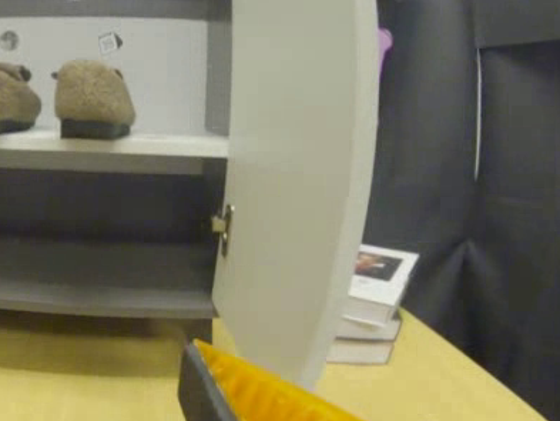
The distance from the camera to the point at (428, 149) is 111.0 cm.
Of the point at (412, 159) and the point at (156, 32), the shallower in depth is the point at (156, 32).
The camera is separated from the point at (436, 143) by 110.8 cm.
Between the point at (392, 193) and the point at (301, 49), the object deeper in the scene is the point at (392, 193).
In camera coordinates, the point at (111, 330) has a depth of 60.5 cm.
Taking depth into account, the point at (392, 193) and the point at (156, 32) are 71.6 cm apart.
